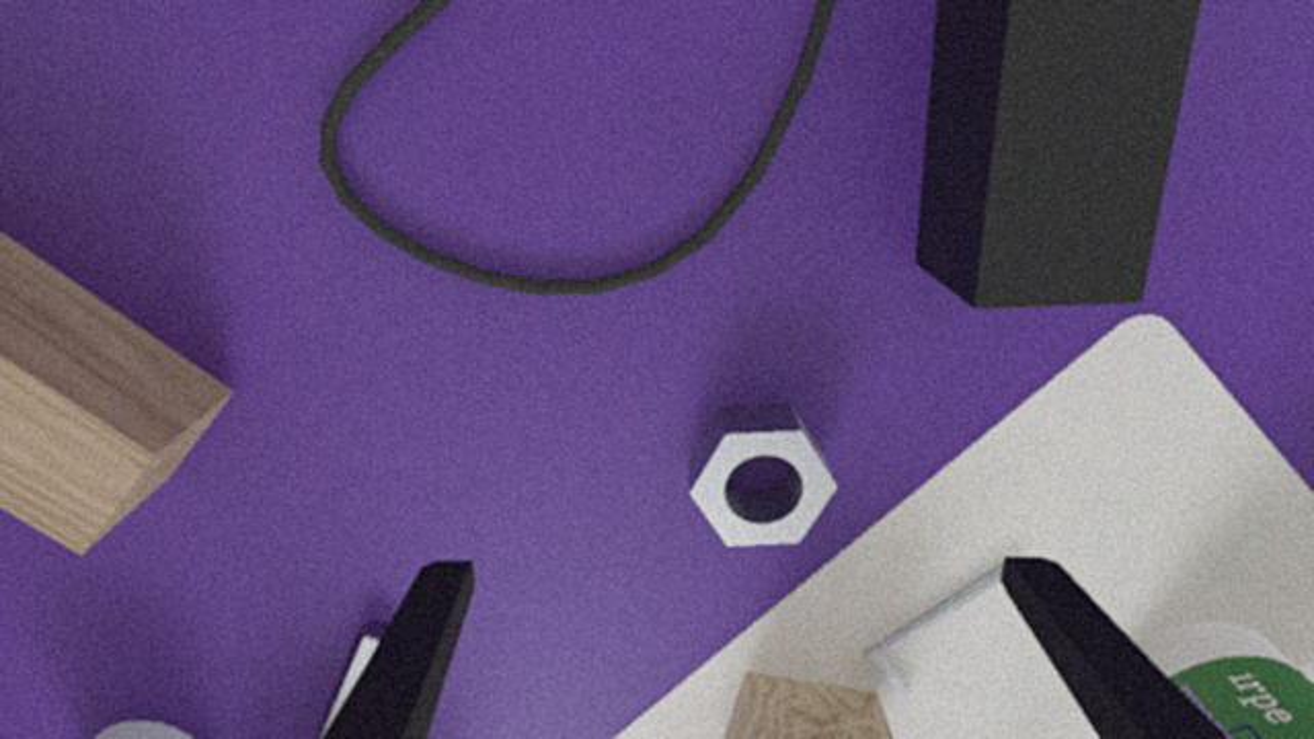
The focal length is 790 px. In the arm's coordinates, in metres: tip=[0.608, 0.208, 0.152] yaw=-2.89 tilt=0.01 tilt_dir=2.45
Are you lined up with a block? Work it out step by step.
Block: pixel (1050, 146)
Spot straight below the gripper: (690, 300)
Gap right in the image ≈ 0.064 m
Gap up in the image ≈ 0.041 m
Image right, in the arm's axes = (cos(yaw), sin(yaw)) = (cos(-2.89), sin(-2.89)) = (-0.969, -0.249)
Image up, in the arm's axes = (-sin(yaw), cos(yaw)) = (0.249, -0.969)
Move = gap right × image right + gap up × image up = 0.064 × (-0.969, -0.249) + 0.041 × (0.249, -0.969) = (-0.052, -0.056) m
Goal = tip + move = (0.608, 0.208) + (-0.052, -0.056) = (0.556, 0.152) m
Length of the move = √((-0.052)² + (-0.056)²) = 0.076 m
Lined up (within 0.02 m)? 0.076 ≥ 0.02, so no
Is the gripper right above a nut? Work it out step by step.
Nut: pixel (766, 506)
Spot straight below the gripper: (690, 300)
Gap right in the image ≈ 0.021 m
Gap up in the image ≈ -0.054 m
Image right, in the arm's axes = (cos(yaw), sin(yaw)) = (cos(-2.89), sin(-2.89)) = (-0.969, -0.249)
Image up, in the arm's axes = (-sin(yaw), cos(yaw)) = (0.249, -0.969)
Move = gap right × image right + gap up × image up = 0.021 × (-0.969, -0.249) + (-0.054) × (0.249, -0.969) = (-0.034, 0.047) m
Goal = tip + move = (0.608, 0.208) + (-0.034, 0.047) = (0.574, 0.255) m
Length of the move = √((-0.034)² + 0.047²) = 0.058 m
Lined up (within 0.02 m)? 0.058 ≥ 0.02, so no
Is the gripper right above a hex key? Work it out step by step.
Hex key: pixel (922, 625)
Spot straight below the gripper: (690, 300)
Gap right in the image ≈ 0.069 m
Gap up in the image ≈ -0.097 m
Image right, in the arm's axes = (cos(yaw), sin(yaw)) = (cos(-2.89), sin(-2.89)) = (-0.969, -0.249)
Image up, in the arm's axes = (-sin(yaw), cos(yaw)) = (0.249, -0.969)
Move = gap right × image right + gap up × image up = 0.069 × (-0.969, -0.249) + (-0.097) × (0.249, -0.969) = (-0.091, 0.077) m
Goal = tip + move = (0.608, 0.208) + (-0.091, 0.077) = (0.517, 0.285) m
Length of the move = √((-0.091)² + 0.077²) = 0.119 m
Lined up (within 0.02 m)? 0.119 ≥ 0.02, so no
